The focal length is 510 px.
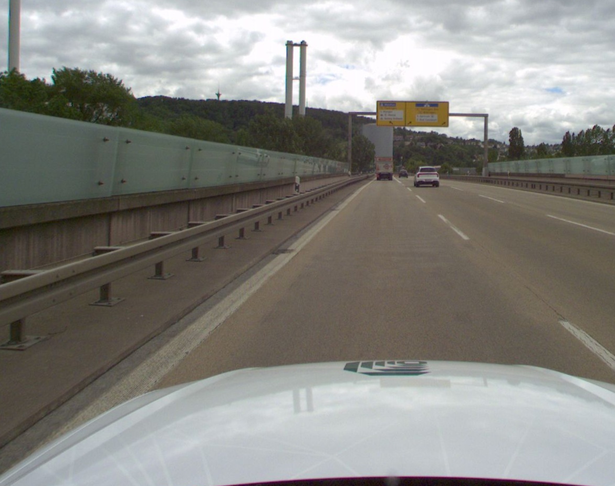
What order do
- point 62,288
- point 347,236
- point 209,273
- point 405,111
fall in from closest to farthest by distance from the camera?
point 62,288 < point 209,273 < point 347,236 < point 405,111

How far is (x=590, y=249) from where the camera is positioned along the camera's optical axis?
9015mm

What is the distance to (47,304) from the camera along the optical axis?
4446mm

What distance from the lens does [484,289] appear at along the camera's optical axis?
633cm

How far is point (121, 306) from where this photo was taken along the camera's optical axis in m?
5.89

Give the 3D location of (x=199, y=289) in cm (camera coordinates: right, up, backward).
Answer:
(-126, -53, -665)

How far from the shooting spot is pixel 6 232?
592 cm

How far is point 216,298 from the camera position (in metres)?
6.53

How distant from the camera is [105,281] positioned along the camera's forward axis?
208 inches

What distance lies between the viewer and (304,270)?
8.06m

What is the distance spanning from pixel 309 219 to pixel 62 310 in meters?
9.95

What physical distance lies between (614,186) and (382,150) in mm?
54522

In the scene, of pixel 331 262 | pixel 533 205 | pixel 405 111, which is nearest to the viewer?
pixel 331 262

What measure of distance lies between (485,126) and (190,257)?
167ft

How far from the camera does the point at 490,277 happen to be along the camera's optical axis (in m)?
7.02

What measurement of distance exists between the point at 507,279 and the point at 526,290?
0.65 metres

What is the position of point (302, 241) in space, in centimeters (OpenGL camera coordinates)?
(-4, 6, -1123)

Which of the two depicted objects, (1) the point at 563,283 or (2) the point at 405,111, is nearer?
(1) the point at 563,283

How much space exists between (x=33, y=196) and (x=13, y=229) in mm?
408

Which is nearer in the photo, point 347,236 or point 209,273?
point 209,273

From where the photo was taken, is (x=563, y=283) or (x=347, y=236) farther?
(x=347, y=236)

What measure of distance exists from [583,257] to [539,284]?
2.43 metres

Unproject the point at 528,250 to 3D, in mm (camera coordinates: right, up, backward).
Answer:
(4161, -158, -9160)
